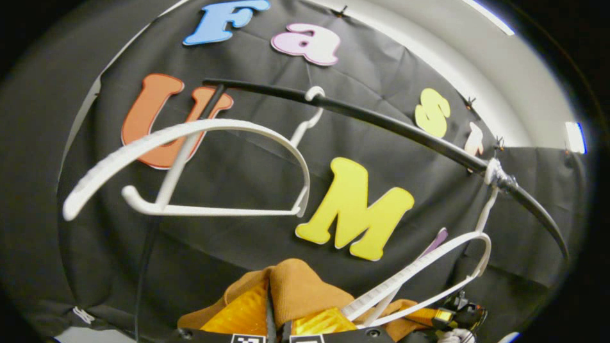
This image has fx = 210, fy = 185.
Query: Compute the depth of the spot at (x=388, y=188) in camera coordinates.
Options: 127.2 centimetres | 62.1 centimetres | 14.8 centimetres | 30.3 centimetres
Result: 62.1 centimetres
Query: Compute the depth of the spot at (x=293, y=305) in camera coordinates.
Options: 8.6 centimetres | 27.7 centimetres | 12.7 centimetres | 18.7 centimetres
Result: 8.6 centimetres
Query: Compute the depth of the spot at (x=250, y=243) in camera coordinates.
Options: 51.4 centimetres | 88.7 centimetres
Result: 51.4 centimetres
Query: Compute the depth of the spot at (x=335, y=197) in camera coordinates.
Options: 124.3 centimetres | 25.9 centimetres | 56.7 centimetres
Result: 56.7 centimetres
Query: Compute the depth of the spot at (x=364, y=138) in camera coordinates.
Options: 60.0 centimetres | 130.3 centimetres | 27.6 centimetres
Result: 60.0 centimetres
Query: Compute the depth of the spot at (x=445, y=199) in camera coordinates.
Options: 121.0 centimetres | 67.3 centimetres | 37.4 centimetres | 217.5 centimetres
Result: 67.3 centimetres
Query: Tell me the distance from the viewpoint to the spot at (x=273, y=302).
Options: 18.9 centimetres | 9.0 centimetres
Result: 9.0 centimetres
